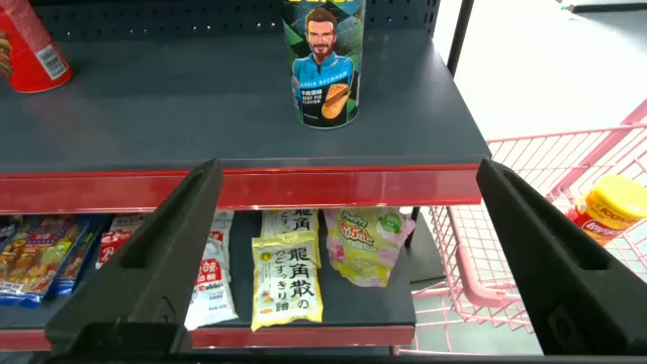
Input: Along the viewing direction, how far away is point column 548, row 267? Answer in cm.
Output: 8.3 centimetres
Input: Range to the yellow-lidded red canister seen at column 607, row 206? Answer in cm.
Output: 41.3 centimetres
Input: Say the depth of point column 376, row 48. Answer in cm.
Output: 42.7 centimetres
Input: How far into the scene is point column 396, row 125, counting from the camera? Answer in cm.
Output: 31.2 centimetres
